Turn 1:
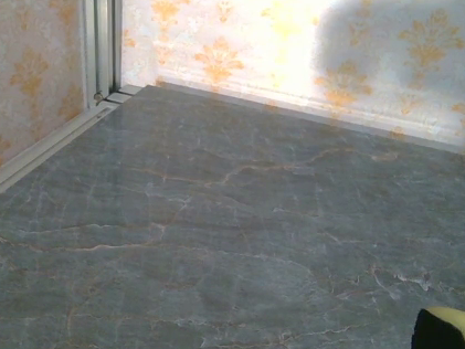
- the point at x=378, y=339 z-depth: 246 mm.
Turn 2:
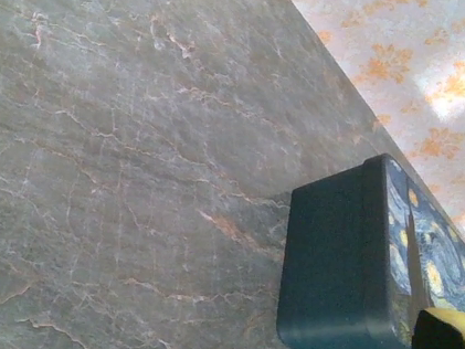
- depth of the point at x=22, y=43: 201 mm.
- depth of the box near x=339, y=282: 262 mm.
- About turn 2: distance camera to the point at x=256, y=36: 386 mm.
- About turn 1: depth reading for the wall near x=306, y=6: 461 mm.
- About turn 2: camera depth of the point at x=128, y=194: 221 mm.
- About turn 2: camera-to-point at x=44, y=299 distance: 171 mm.
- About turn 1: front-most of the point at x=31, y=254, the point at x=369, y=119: The point at x=31, y=254.
